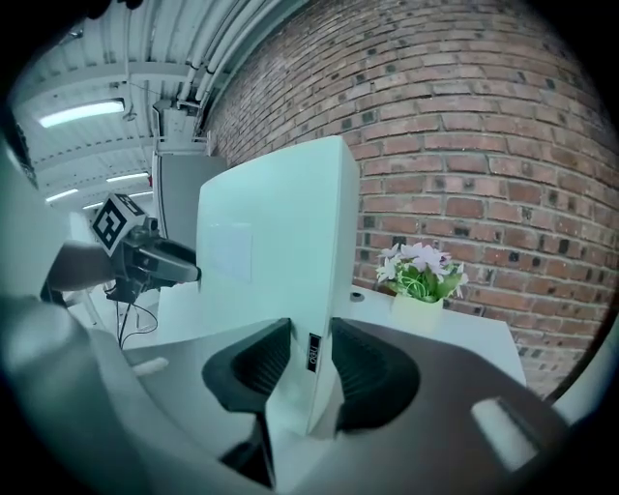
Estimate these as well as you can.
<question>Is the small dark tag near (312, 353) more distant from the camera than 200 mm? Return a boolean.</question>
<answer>False</answer>
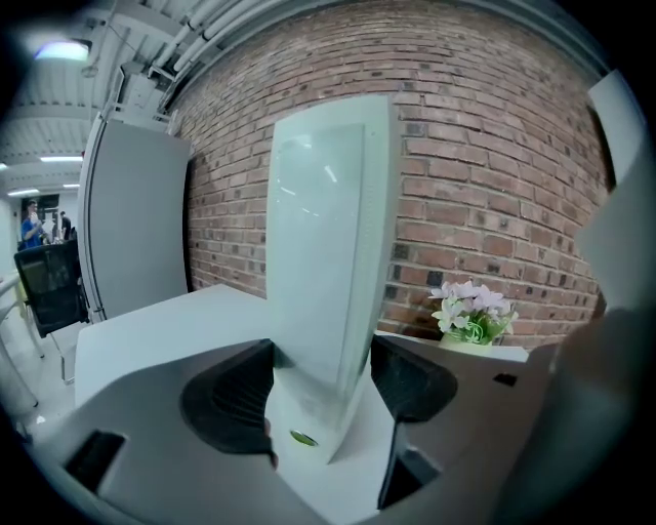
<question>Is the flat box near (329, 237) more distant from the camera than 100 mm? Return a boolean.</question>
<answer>False</answer>
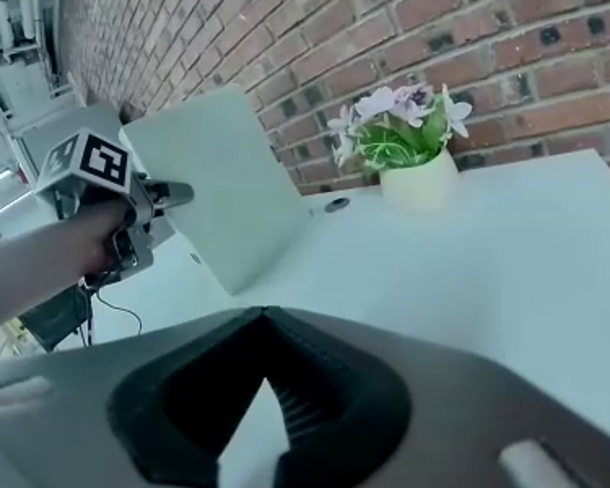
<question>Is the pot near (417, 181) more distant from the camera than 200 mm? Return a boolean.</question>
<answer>True</answer>
